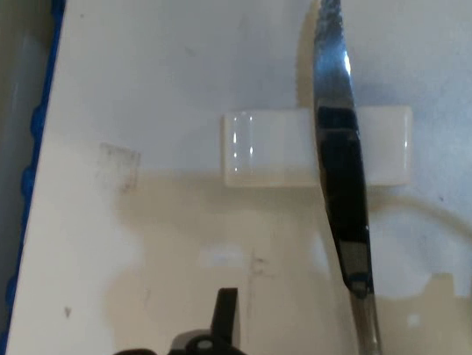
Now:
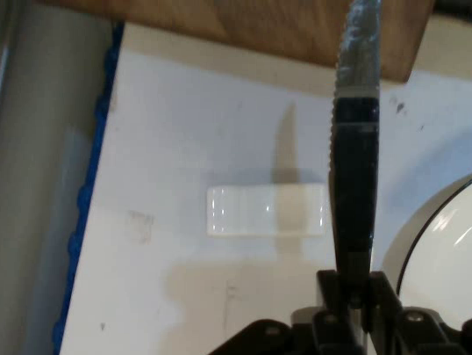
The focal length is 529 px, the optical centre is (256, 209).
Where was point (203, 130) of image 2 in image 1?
[216, 19]
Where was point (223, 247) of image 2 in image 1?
[246, 201]
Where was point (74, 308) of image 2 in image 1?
[26, 286]
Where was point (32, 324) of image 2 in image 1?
out of view
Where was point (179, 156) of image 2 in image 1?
[178, 61]
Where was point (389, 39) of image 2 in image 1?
out of view
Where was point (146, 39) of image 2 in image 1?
out of view
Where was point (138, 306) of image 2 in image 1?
[120, 284]
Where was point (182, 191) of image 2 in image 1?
[183, 116]
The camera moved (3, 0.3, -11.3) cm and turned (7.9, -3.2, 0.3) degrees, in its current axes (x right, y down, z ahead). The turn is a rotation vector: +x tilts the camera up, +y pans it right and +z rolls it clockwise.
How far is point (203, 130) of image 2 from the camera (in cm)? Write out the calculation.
Match in image 1: (216, 19)
Lens distortion: small
With the camera's turn undone = (216, 19) rotated by (-7.9, 3.2, -0.3) degrees = (246, 98)
Shift in x = 246 - 203 = 43 px
Pixels from centre = 246 - 256 = -10 px
Depth = (focal length * move right - pixels from centre * move ahead) / shift = (529 * 3 - (-10) * (-11.3)) / 43 = (1587 - 113) / 43 = 1474 / 43 = 34.3 cm
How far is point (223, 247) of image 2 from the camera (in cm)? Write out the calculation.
Match in image 1: (246, 201)
Lens distortion: small
With the camera's turn undone = (246, 201) rotated by (-7.9, 3.2, -0.3) degrees = (276, 274)
Shift in x = 276 - 223 = 53 px
Pixels from centre = 276 - 256 = 20 px
Depth = (focal length * move right - pixels from centre * move ahead) / shift = (529 * 3 - 20 * (-11.3)) / 53 = (1587 - (-226)) / 53 = 1813 / 53 = 34.2 cm
